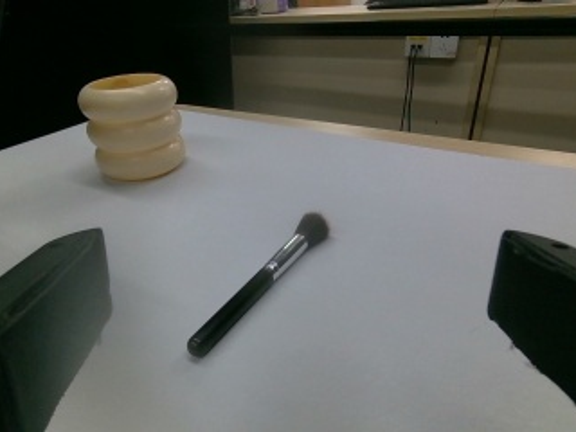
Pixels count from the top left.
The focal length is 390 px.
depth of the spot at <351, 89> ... 161 cm
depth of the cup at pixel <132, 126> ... 39 cm
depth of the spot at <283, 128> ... 56 cm
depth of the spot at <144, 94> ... 38 cm
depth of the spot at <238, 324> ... 24 cm
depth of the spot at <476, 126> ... 147 cm
